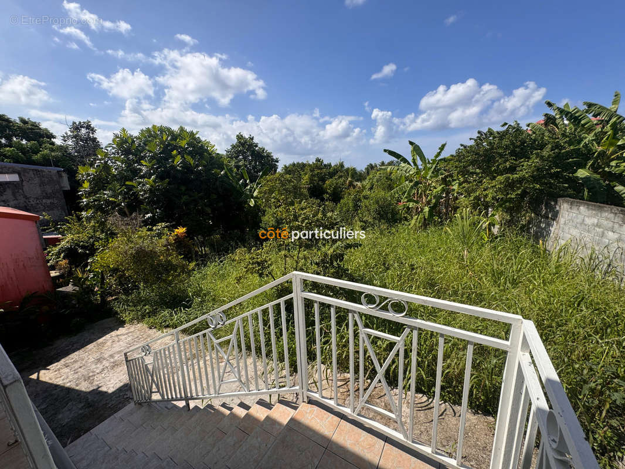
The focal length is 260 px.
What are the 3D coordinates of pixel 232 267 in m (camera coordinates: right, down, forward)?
(-2.00, 0.83, 6.55)

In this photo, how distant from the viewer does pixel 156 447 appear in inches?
101

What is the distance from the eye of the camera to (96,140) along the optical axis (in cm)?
2428

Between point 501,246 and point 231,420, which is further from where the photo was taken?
point 501,246

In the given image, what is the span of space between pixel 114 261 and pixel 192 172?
415cm

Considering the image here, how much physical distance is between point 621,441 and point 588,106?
7929 millimetres

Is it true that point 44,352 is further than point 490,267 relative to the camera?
Yes

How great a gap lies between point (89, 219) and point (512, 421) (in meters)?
10.8

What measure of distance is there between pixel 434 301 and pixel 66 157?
2514 cm

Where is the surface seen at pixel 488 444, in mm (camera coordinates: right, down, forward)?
(1346, 1607, 2006)

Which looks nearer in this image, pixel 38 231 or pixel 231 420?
pixel 231 420

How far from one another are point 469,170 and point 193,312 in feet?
21.7

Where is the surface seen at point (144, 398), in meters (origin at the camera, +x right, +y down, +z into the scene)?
(-2.22, 2.18, 3.46)

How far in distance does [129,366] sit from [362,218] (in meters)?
6.80

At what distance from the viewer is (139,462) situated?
7.91 feet

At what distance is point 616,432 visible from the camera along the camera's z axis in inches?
78.8

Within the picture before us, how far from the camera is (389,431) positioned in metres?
1.72

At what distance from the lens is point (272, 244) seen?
438 centimetres

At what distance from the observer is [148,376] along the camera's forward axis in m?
3.24

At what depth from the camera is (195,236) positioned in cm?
877

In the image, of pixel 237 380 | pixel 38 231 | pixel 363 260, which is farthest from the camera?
pixel 38 231

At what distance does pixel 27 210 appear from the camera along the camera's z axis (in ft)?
40.9

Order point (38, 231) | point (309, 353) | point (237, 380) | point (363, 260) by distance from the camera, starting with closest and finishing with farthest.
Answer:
1. point (237, 380)
2. point (309, 353)
3. point (363, 260)
4. point (38, 231)
